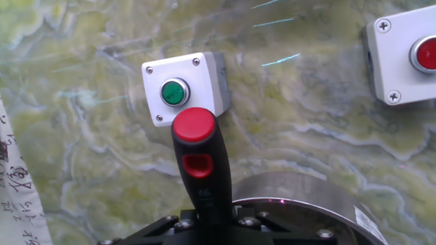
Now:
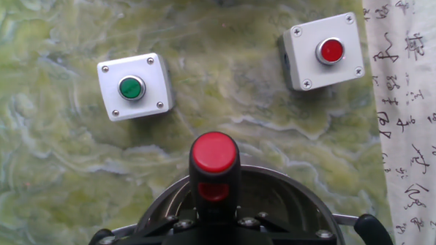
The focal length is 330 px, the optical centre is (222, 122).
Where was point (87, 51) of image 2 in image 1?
[141, 45]
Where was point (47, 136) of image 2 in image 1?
[104, 131]
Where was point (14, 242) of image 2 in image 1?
[76, 228]
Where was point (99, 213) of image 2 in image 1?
[152, 212]
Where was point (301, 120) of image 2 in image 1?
[387, 134]
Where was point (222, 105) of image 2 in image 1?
[285, 110]
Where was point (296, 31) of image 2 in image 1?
[383, 25]
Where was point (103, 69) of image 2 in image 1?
[147, 69]
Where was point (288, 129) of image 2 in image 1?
[369, 145]
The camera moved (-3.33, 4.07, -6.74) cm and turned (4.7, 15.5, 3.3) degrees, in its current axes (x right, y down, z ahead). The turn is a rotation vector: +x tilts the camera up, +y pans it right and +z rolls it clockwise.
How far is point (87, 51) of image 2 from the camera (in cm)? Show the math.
In image 1: (141, 45)
Lens distortion: small
With the camera's turn undone = (141, 45) rotated by (-4.7, -15.5, -3.3) degrees = (35, 74)
Parallax in x = 35 - 87 = -52 px
Pixels from centre = 35 - 222 = -187 px
Depth = (focal length · move right - pixels from centre · move ahead) / parallax = (330 · (-3.33) - (-187) · (-6.74)) / (-52) = (-1098.9 - 1260.38) / (-52) = -2359.28 / (-52) = 45.4 cm
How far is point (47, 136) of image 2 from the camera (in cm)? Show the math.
In image 1: (104, 131)
Lens distortion: small
With the camera's turn undone = (104, 131) rotated by (-4.7, -15.5, -3.3) degrees = (-10, 173)
Parallax in x = -10 - 47 = -57 px
Pixels from centre = -10 - 222 = -232 px
Depth = (focal length · move right - pixels from centre · move ahead) / parallax = (330 · (-3.33) - (-232) · (-6.74)) / (-57) = (-1098.9 - 1563.68) / (-57) = -2662.58 / (-57) = 46.7 cm
